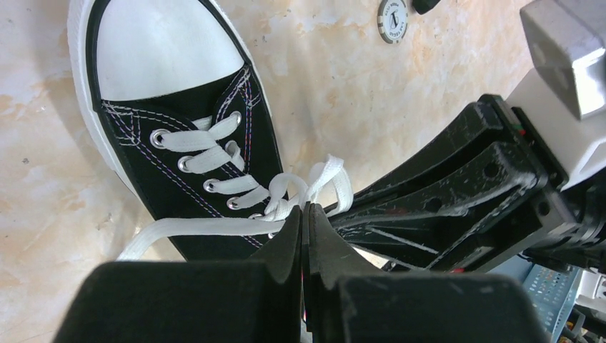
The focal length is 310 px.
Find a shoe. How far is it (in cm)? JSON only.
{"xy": [171, 94], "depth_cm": 13.7}
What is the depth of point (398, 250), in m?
0.207
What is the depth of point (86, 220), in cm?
16.0
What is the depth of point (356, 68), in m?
0.261
